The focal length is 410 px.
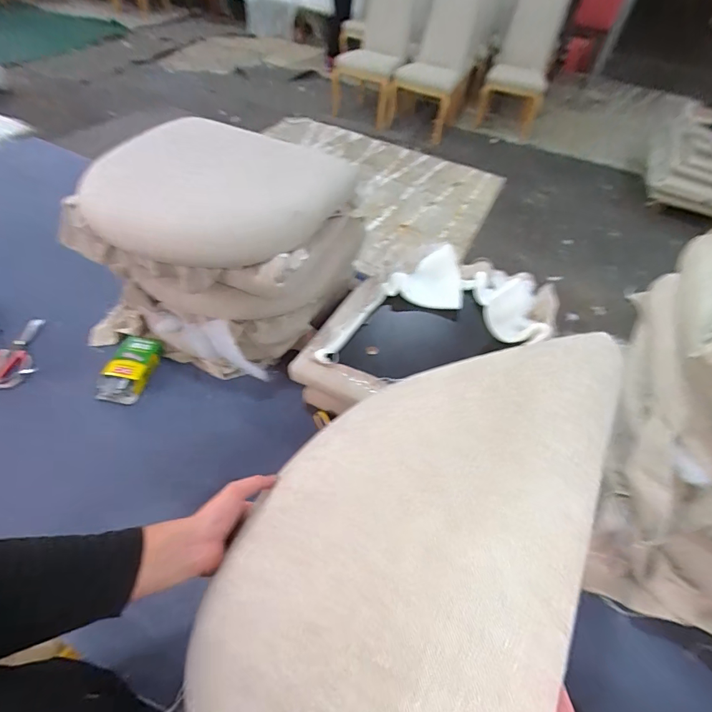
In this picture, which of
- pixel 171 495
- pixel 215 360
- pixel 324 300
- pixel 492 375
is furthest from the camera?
pixel 324 300

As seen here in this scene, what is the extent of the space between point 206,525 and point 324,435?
0.653 feet

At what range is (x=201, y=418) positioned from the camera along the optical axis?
2.718ft

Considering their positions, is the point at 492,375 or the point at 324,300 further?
the point at 324,300

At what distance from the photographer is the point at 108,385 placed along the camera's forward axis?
0.85 metres

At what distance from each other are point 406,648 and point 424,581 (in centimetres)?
4.1

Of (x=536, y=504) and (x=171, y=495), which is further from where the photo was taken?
(x=171, y=495)

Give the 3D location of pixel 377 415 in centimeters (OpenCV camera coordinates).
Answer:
(2.8, 7.6, 52.7)

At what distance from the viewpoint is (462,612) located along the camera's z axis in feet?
0.82

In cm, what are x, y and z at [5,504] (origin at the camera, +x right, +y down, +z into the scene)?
(-62.2, 26.3, 72.7)

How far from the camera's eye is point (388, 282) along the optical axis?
914 millimetres

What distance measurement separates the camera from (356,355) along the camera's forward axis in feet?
2.68

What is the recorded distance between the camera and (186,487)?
783 millimetres

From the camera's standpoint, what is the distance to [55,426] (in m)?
0.80

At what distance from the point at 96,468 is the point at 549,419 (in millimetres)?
798

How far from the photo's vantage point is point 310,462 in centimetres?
55.7

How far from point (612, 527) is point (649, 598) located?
105 mm

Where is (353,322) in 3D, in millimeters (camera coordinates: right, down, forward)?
(-6, -69, 851)

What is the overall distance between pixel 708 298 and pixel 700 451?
20.0 centimetres

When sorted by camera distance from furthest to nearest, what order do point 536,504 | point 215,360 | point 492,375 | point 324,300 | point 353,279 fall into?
point 353,279 → point 324,300 → point 215,360 → point 492,375 → point 536,504

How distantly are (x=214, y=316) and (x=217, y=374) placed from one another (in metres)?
0.15

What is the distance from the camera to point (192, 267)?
2.313 ft

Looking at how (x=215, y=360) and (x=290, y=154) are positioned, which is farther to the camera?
(x=290, y=154)
